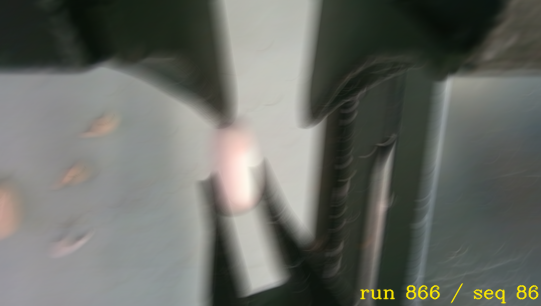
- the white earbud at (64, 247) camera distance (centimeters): 27.8
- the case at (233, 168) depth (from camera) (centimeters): 13.9
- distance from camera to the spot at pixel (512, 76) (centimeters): 36.2
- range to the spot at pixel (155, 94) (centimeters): 28.4
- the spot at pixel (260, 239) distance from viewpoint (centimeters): 32.7
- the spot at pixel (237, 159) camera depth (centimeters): 14.0
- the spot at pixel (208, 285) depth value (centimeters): 12.2
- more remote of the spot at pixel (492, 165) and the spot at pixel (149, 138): spot at pixel (492, 165)
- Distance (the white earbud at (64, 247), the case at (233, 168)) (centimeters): 25.2
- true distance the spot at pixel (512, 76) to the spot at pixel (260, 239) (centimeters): 39.4
